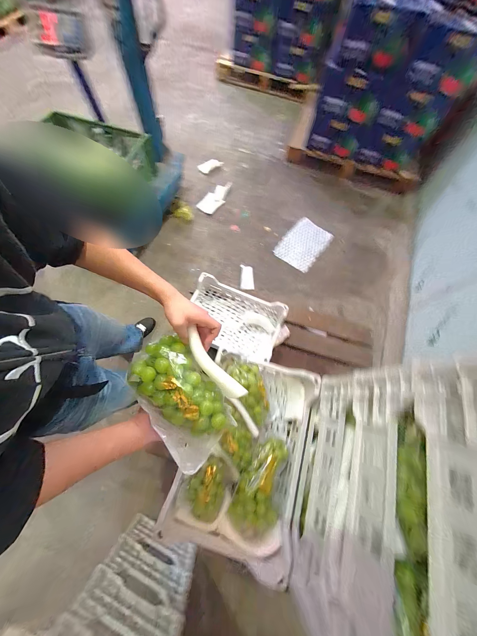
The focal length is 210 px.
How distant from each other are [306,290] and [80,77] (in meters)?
1.702

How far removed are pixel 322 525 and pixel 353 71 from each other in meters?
2.415

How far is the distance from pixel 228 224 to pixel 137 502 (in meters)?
2.122

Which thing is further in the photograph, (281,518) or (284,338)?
(284,338)

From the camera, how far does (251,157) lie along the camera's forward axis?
7.038 feet

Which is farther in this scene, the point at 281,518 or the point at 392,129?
the point at 392,129

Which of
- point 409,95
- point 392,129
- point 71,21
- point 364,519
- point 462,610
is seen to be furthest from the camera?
point 392,129

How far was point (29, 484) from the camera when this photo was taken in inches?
12.67

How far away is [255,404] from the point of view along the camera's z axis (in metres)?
0.714

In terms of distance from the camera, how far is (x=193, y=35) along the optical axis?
67.18 inches

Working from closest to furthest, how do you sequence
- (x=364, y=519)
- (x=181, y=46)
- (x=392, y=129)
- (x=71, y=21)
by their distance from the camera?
(x=364, y=519), (x=71, y=21), (x=392, y=129), (x=181, y=46)

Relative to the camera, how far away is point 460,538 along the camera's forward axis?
0.769 ft

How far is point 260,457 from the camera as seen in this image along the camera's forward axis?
669 mm

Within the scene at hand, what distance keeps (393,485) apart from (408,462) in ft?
0.169

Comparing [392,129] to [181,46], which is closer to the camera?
[392,129]

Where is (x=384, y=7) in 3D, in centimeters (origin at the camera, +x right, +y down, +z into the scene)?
(76.8, -163.1, 109.7)

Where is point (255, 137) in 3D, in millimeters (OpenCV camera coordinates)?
(174, -1871, 2161)

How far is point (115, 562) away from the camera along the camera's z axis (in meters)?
0.867

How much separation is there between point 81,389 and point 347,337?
1.356m

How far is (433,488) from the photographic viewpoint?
0.277 meters

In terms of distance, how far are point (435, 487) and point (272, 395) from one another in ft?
1.738

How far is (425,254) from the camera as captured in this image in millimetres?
1501

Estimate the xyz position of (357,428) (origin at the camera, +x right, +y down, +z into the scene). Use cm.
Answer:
(25.6, 24.0, 45.1)
